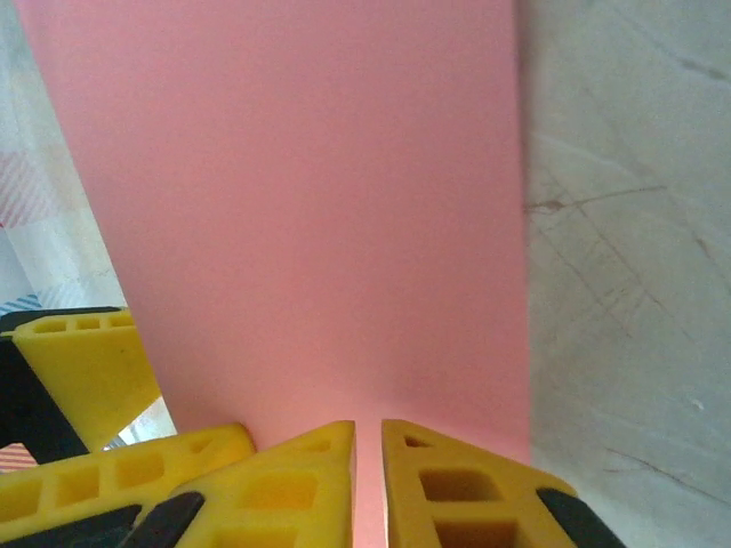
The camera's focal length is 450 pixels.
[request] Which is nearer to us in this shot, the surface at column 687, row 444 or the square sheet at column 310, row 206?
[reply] The surface at column 687, row 444.
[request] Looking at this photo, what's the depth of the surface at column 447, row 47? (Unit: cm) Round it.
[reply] Approximately 7 cm.
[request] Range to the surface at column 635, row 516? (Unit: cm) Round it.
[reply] Approximately 8 cm.
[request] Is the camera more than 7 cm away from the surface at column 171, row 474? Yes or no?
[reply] Yes.
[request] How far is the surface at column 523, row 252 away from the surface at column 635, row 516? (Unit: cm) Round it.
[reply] Approximately 5 cm.
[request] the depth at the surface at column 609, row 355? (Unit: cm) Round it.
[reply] Approximately 7 cm.
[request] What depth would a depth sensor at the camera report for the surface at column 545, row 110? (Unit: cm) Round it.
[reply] Approximately 6 cm.
